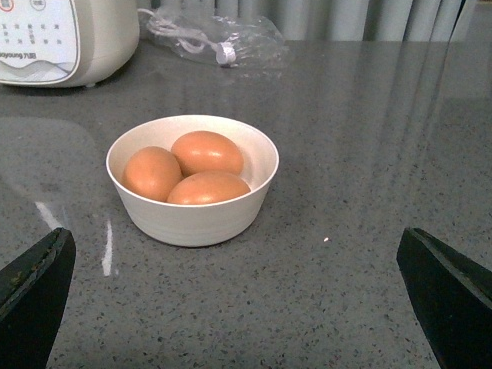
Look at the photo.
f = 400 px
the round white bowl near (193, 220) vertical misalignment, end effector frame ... Down by 86 mm.
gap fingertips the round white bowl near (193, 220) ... 140 mm.
